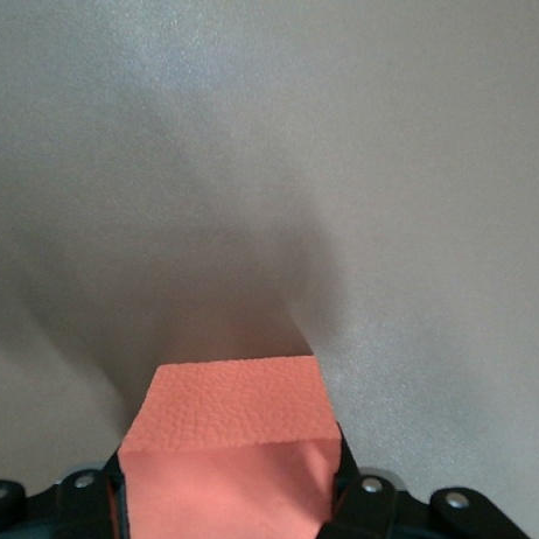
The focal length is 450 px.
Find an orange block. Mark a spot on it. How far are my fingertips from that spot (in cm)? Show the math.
Where the fingertips would meet: at (238, 456), depth ≈ 16.4 cm
Orange block: at (231, 448), depth ≈ 11.7 cm
Ahead = object depth - fingertip depth = 11.7 - 16.4 = -4.7 cm
Right of the fingertips ≈ 0.1 cm
Down from the fingertips ≈ -2.0 cm
Distance = √(ahead² + right² + down²) = √((-4.7)² + 0.1² + (-2.0)²) = 5.1 cm
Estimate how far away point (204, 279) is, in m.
0.165
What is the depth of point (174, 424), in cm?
12.9
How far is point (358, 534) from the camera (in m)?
0.088
